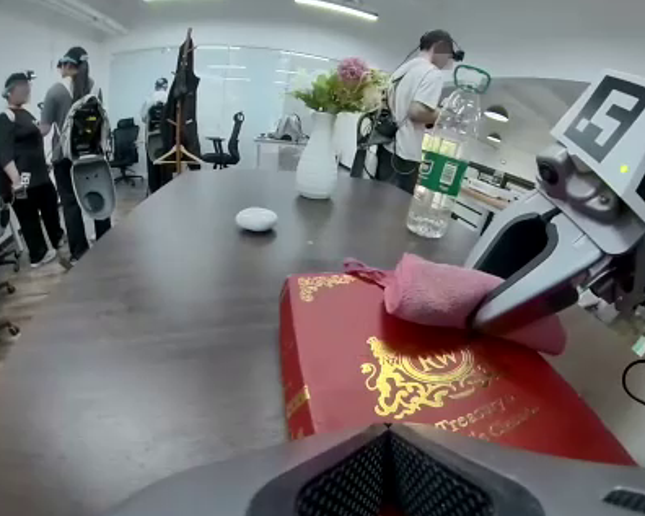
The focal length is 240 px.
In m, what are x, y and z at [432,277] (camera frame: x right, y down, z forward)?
(0.071, 0.012, 0.149)

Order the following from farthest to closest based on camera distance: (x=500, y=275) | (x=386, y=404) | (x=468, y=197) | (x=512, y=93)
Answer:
(x=512, y=93), (x=468, y=197), (x=500, y=275), (x=386, y=404)

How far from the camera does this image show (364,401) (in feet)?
0.35

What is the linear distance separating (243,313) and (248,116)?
16.081 ft

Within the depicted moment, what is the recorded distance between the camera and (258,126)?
4.31 m

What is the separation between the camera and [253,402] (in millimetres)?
150

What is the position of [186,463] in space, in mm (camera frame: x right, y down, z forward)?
(-88, 111, 111)

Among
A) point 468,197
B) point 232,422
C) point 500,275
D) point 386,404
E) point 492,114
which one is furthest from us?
point 492,114

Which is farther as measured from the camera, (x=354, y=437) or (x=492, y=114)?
(x=492, y=114)

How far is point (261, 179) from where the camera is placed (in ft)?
2.55

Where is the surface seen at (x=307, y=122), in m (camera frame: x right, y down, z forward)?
(-0.352, -2.392, 4.305)

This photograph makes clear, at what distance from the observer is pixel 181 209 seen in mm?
493

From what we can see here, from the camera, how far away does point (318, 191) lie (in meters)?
0.61

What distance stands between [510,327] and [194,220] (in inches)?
19.11

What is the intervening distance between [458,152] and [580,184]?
343 millimetres

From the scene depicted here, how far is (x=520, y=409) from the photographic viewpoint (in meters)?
0.09

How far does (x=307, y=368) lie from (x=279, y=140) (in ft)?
13.00

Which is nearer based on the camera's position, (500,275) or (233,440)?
(233,440)

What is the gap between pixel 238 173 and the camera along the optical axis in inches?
33.63

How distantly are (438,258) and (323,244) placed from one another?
0.20 meters

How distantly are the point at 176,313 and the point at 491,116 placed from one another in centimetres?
540.5

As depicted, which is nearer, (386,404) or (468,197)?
(386,404)

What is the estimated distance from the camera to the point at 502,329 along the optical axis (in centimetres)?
13.5
